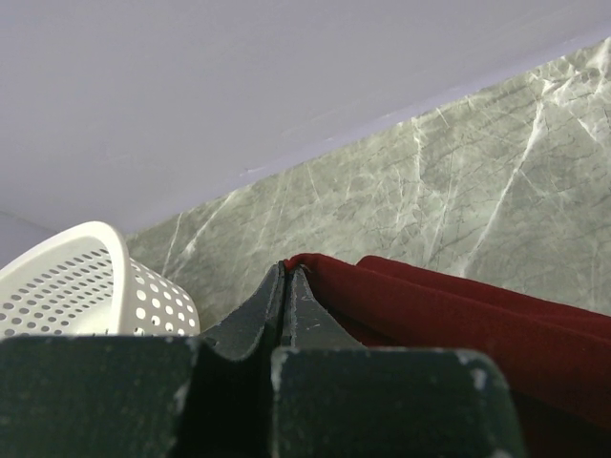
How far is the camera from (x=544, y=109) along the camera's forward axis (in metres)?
0.204

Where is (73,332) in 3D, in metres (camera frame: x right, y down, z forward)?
(-0.223, 0.098, 0.357)

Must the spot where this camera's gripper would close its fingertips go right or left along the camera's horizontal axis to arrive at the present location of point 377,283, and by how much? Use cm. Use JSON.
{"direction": "right", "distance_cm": 3.9}

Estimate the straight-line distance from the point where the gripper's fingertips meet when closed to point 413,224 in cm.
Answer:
10.3

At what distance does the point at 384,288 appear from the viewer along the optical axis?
166mm

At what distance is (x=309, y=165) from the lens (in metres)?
0.285

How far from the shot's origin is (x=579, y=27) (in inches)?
8.00

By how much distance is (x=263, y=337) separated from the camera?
0.079 meters

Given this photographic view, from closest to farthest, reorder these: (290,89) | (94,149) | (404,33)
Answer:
1. (404,33)
2. (290,89)
3. (94,149)

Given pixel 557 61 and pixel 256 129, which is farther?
pixel 256 129

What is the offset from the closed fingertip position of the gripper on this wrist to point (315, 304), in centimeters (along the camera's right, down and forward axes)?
(0.9, 0.2, -4.7)

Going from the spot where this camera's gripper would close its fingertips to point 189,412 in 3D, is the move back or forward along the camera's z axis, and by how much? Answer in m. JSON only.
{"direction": "back", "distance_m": 0.114}

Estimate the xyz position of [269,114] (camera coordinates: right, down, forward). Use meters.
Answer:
(-0.024, -0.083, 0.265)

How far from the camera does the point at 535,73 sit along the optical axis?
0.705 ft

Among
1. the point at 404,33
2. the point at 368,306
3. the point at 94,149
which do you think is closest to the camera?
the point at 368,306

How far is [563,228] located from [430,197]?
0.069m

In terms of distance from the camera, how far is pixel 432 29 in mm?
208

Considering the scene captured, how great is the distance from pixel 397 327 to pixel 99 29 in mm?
223

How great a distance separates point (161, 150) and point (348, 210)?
161 millimetres

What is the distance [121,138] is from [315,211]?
0.162 meters

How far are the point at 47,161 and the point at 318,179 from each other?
231 millimetres

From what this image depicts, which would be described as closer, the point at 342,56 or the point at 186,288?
the point at 342,56

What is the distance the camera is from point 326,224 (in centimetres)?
25.5

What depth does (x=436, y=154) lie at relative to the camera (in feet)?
0.754

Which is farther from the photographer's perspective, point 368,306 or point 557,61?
point 557,61

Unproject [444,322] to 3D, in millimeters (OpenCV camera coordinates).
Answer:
(58, 37, 153)

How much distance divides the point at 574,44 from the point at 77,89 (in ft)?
0.996
